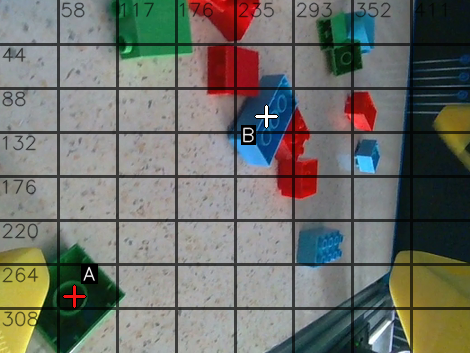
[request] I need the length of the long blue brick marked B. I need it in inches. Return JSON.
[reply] {"answer_in": 2.7}
